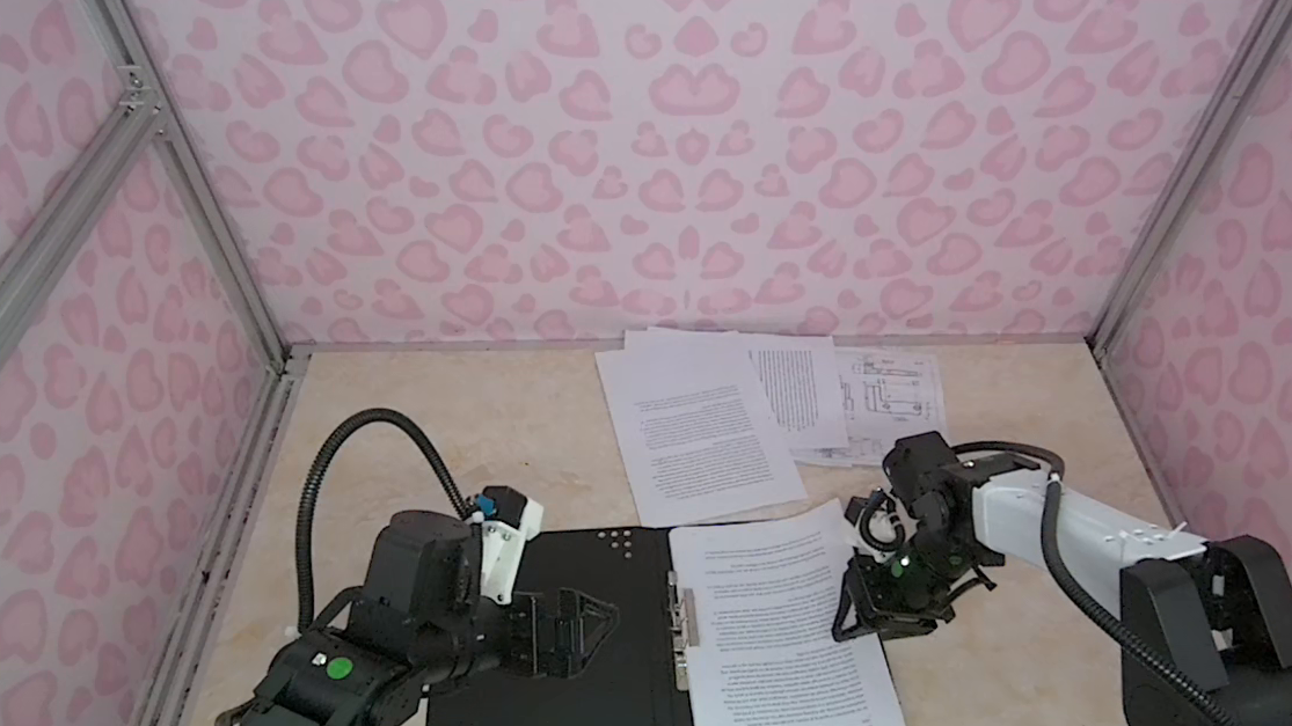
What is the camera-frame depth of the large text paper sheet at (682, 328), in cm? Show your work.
Edge pixels: (627, 328), (737, 328)
True span ≈ 15.8 cm
Span in the image = 737 - 627 = 110 px
Focal length ≈ 870 px
Depth = focal length × true span / span in the image = 870 × 15.8 / 110 = 125.0 cm
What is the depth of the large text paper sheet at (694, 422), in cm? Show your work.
Edge pixels: (614, 441), (773, 404)
True span ≈ 22.0 cm
Span in the image = √((773 - 614)² + (441 - 404)²) = 163 px
Depth = focal length × true span / span in the image = 870 × 22.0 / 163 = 117.4 cm
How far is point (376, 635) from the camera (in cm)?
58.6
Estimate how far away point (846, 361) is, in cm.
121.4
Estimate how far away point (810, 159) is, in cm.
105.1
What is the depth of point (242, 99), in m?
0.981
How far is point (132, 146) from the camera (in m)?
0.883
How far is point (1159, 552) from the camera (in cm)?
53.9
